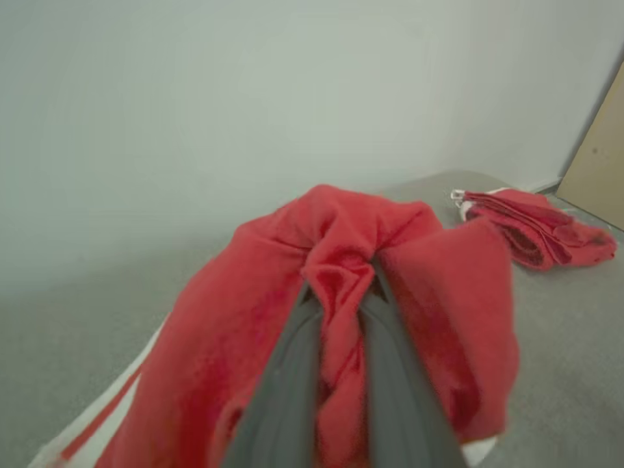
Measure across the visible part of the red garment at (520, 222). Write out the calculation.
Real span ~ 16.2 cm
Edge pixels: (466, 192), (593, 264)
Span in the image = sqrt((593 - 466)**2 + (264 - 192)**2) = 146 px
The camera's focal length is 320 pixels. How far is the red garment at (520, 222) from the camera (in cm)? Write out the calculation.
Depth = focal length * real span / span in the image = 320 * 16.2 / 146 = 35.5 cm
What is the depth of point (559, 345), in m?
0.27
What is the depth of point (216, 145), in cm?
44.1
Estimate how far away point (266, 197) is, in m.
0.53
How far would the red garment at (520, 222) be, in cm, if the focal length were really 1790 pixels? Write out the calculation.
Depth = focal length * real span / span in the image = 1790 * 16.2 / 146 = 198.6 cm
